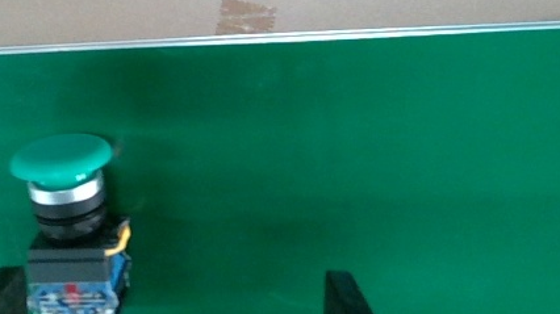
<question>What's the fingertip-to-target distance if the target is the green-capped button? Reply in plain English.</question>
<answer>About 7 cm.</answer>
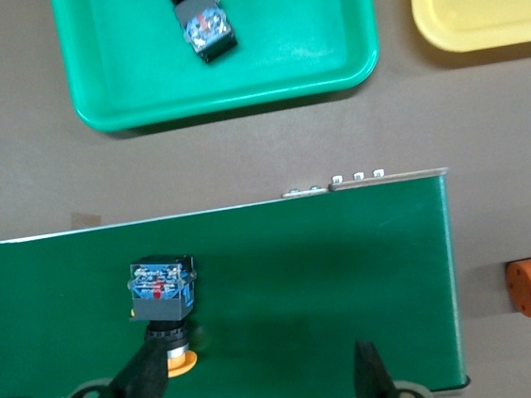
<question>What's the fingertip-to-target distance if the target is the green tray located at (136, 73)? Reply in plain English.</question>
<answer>About 27 cm.</answer>
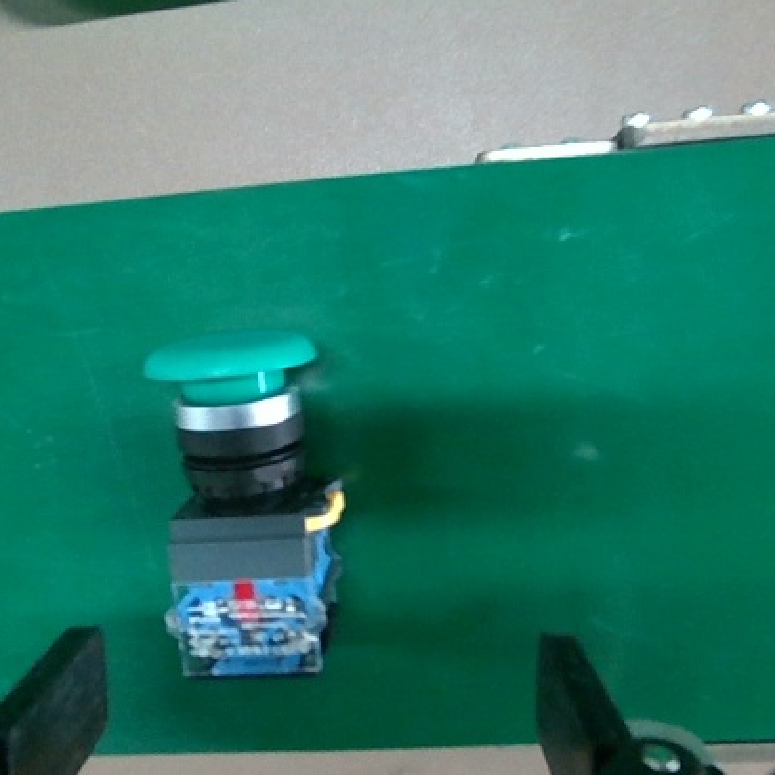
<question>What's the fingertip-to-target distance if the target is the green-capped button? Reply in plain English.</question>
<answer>About 7 cm.</answer>
